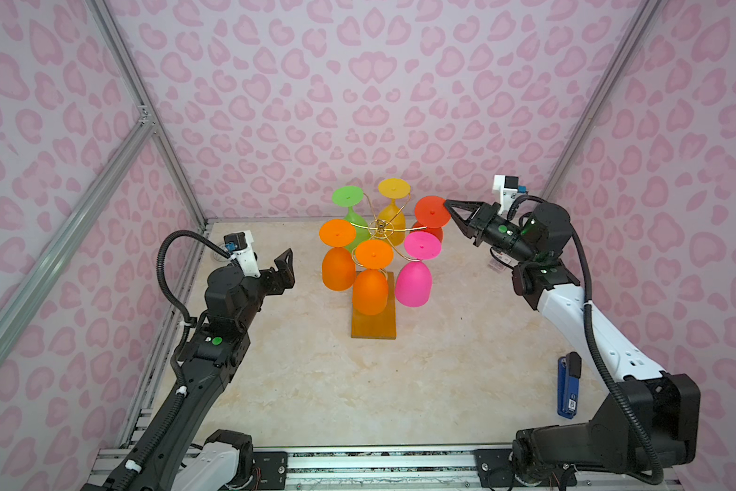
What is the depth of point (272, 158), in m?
1.079
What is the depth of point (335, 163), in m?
1.094
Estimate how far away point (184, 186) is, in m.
1.120
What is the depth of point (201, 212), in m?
1.226
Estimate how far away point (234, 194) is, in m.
1.183
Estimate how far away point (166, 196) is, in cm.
106.5
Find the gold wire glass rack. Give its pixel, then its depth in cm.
(363, 326), 94.7 cm
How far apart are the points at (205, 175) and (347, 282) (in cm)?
64.1
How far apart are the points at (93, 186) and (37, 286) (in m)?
0.257
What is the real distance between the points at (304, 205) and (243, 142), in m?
0.292
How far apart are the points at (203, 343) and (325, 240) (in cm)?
29.5
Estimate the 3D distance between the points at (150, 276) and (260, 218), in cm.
40.9
